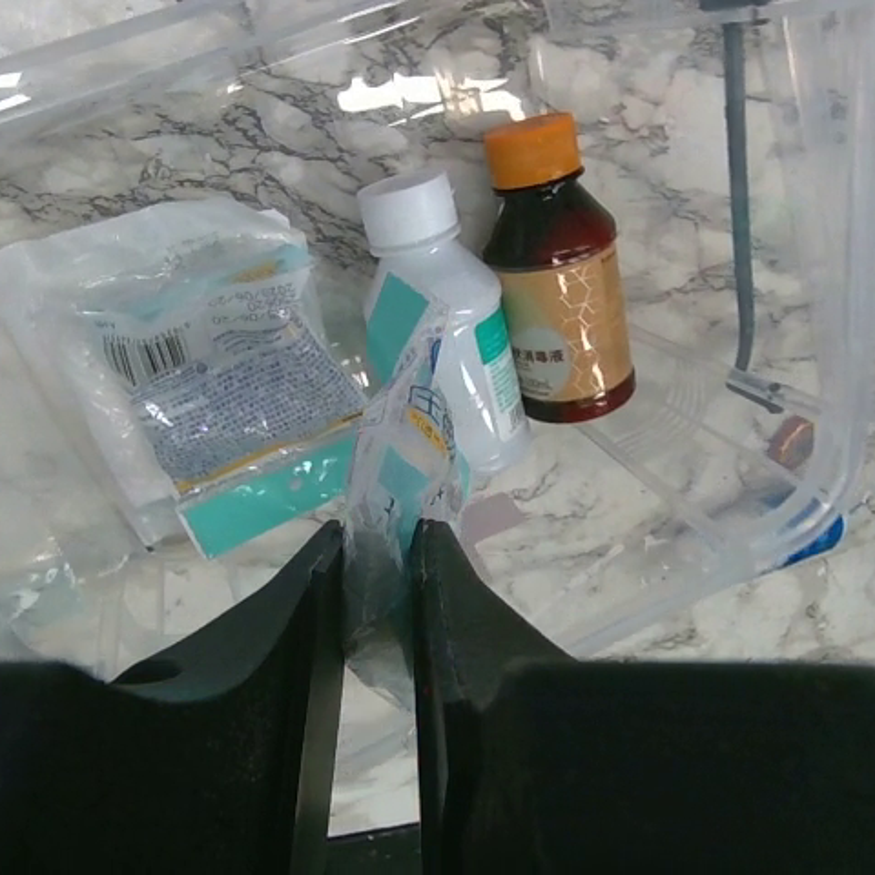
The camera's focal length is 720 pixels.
1. Test: the small bottle at x=549, y=250 width greater than 8 centimeters?
No.
2. longest dimension the small bottle at x=549, y=250
In centimeters, please.
It's 10.0 centimeters long.
